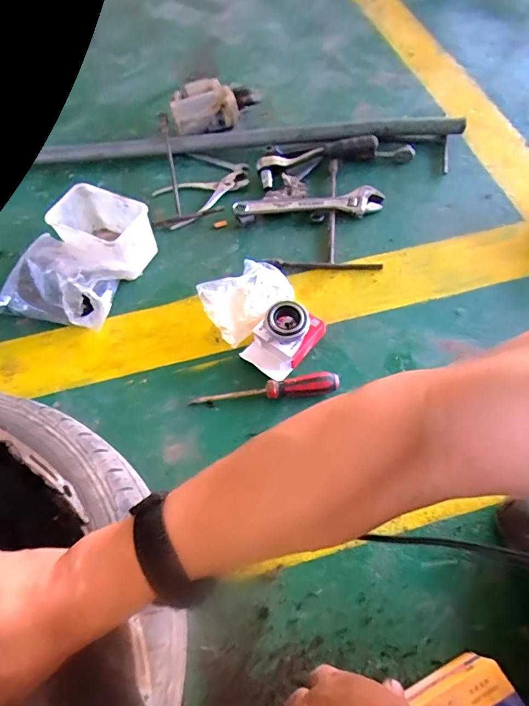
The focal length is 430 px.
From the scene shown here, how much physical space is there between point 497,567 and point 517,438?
1.368ft

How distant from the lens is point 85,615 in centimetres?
25.0

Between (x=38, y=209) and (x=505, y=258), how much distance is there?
0.902 metres

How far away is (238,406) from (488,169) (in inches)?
27.64

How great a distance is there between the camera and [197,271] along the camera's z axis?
800 millimetres

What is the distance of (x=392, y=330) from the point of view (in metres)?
0.698

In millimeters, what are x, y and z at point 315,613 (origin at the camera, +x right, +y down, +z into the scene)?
(61, 308, 514)

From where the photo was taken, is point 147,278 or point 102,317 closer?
point 102,317

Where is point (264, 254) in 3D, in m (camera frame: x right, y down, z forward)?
(-0.001, -0.182, 0.802)

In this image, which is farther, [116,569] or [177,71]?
[177,71]

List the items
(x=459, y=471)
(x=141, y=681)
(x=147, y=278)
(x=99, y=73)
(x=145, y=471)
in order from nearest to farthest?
1. (x=459, y=471)
2. (x=141, y=681)
3. (x=145, y=471)
4. (x=147, y=278)
5. (x=99, y=73)

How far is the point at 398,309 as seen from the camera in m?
0.724

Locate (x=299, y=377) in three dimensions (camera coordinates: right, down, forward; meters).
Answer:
(0.052, 0.036, 0.642)

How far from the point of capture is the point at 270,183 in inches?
34.11

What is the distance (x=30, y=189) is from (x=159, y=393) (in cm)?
58.0

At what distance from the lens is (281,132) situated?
0.879 meters

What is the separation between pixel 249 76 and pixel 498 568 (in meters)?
1.174

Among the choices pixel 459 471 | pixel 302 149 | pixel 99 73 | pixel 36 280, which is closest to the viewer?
pixel 459 471

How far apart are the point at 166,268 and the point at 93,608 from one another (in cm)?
63.3

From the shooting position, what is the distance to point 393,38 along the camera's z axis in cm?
109.2

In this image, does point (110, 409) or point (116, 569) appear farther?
point (110, 409)

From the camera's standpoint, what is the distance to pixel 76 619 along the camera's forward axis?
9.84 inches

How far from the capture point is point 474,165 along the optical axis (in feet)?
2.891
